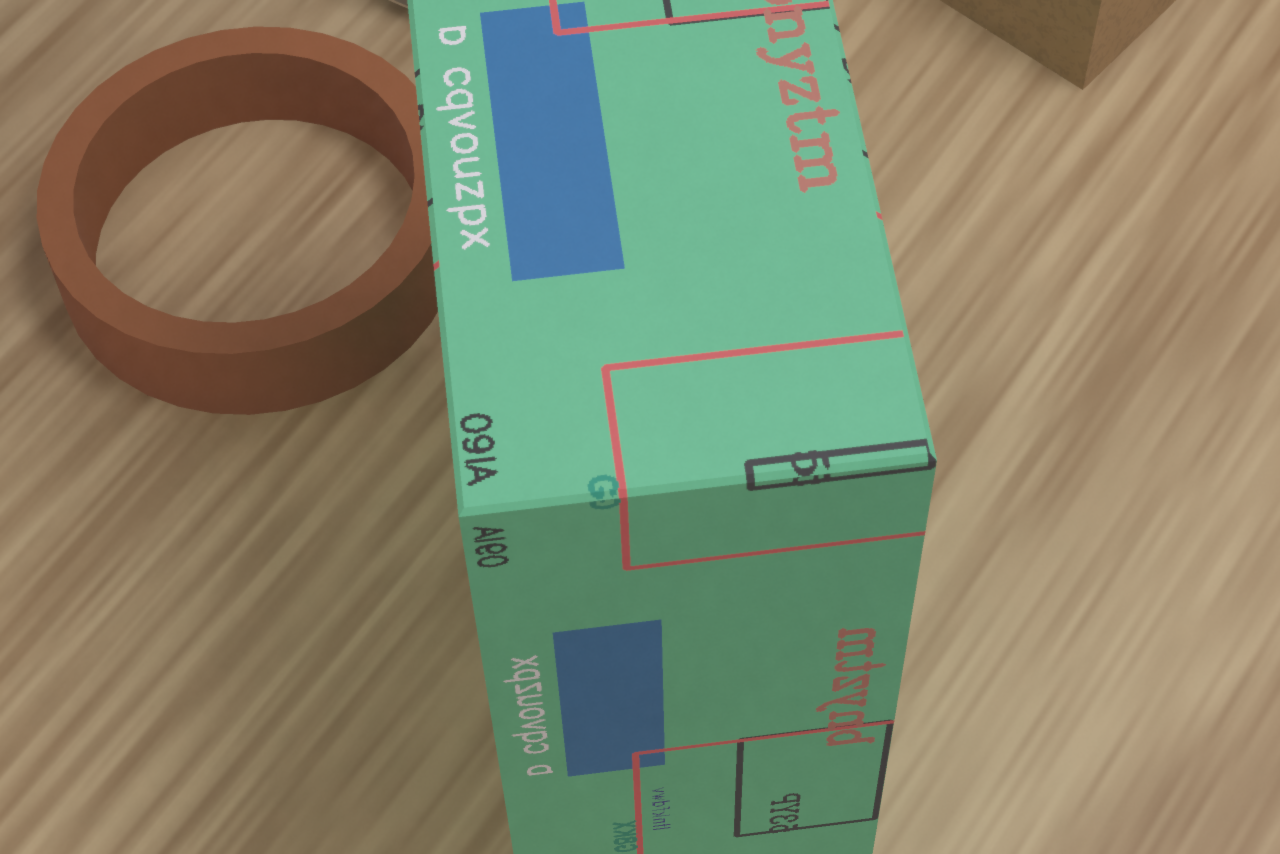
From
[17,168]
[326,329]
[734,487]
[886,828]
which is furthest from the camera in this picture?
[17,168]

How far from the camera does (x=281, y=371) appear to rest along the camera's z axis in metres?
0.519

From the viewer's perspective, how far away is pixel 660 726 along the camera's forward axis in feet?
1.166

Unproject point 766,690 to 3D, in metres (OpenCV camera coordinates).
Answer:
(0.018, 0.038, 0.350)

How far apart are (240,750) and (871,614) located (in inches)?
7.68

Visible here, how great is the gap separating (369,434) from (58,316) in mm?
80

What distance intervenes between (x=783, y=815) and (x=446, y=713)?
120mm

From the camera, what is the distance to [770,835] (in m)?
0.396

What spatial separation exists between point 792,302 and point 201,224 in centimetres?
27.7

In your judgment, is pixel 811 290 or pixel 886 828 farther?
pixel 886 828

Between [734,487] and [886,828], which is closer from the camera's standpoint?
[734,487]

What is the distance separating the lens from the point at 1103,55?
1.879ft

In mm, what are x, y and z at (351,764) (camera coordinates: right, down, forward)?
(-58, 68, 485)

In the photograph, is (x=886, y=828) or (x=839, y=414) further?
(x=886, y=828)

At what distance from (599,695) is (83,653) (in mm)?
191

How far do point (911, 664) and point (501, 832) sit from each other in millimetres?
91

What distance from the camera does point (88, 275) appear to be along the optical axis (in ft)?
1.714

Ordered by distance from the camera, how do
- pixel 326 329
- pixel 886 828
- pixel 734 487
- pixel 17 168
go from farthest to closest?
pixel 17 168
pixel 326 329
pixel 886 828
pixel 734 487

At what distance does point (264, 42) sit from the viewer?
55.7 cm

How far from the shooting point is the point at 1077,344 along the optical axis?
53.7cm

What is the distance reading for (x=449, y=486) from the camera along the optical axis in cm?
52.0

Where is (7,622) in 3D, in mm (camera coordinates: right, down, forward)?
(-133, 41, 504)

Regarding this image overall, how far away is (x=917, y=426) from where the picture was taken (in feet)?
0.992
